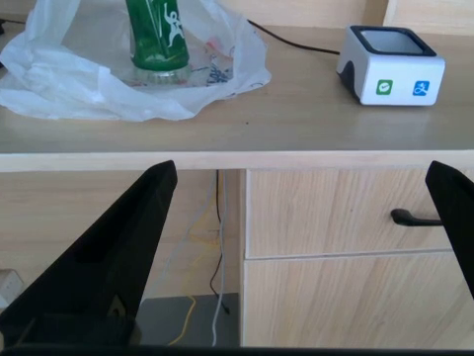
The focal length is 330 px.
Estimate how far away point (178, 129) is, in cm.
31.2
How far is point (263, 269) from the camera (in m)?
0.400
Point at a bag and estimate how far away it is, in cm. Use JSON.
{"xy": [70, 80], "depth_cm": 26.1}
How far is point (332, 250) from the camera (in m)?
0.400
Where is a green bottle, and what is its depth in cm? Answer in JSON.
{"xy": [160, 57], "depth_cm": 37.9}
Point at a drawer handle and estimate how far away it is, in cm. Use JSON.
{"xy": [404, 219], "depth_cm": 36.5}
